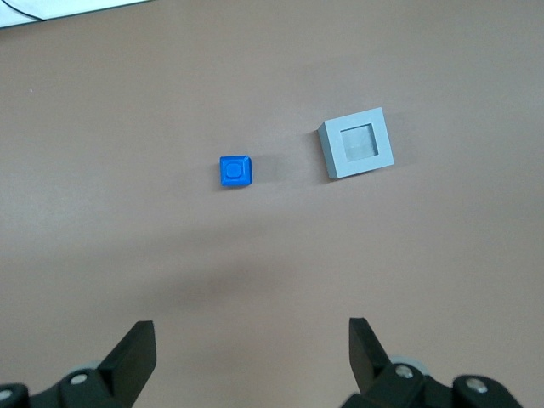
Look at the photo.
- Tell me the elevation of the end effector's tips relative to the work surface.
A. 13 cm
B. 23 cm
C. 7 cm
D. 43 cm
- D. 43 cm
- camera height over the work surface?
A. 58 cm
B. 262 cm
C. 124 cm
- A. 58 cm
